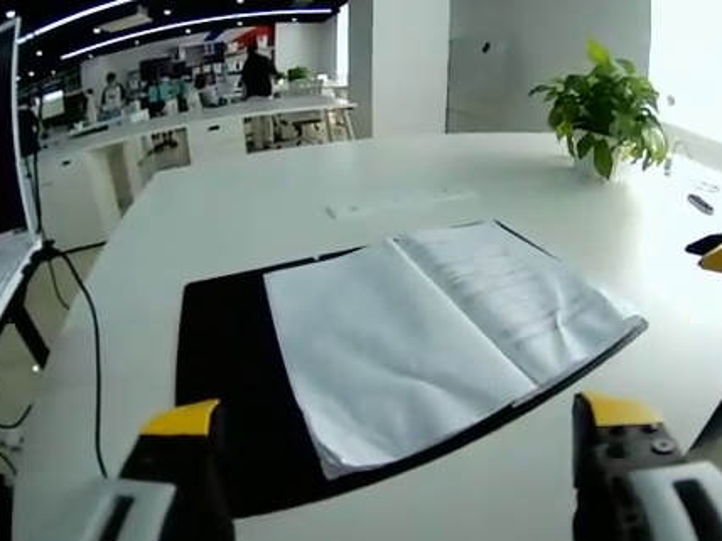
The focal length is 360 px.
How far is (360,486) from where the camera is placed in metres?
0.22

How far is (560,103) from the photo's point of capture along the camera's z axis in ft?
2.56

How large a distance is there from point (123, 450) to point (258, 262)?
315 mm

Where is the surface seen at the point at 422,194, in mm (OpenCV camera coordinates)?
(121, -150, 686)

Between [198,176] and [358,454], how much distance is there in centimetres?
87.8

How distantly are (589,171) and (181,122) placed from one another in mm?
2449

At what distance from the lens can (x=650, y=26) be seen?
1.36 metres

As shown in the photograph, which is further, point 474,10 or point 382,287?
point 474,10

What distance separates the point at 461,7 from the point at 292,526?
14.150 ft

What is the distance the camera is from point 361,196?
0.69 m

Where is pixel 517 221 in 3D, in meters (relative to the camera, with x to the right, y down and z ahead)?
(0.267, -0.082, 0.564)

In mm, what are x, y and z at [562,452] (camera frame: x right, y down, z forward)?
(151, 146, 217)

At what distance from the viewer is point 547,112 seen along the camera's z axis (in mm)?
2476

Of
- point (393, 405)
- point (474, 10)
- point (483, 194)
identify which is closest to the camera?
point (393, 405)

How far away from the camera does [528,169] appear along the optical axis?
33.63 inches

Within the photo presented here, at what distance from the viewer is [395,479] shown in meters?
0.22

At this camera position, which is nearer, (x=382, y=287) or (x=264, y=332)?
(x=264, y=332)

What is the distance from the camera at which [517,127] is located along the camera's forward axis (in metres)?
2.83

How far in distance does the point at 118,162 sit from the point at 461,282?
3236 mm

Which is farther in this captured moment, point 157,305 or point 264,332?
point 157,305

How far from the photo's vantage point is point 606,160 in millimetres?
687

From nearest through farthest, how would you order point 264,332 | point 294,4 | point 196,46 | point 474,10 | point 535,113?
point 264,332 → point 535,113 → point 474,10 → point 196,46 → point 294,4

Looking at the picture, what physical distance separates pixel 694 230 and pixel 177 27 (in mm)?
7517
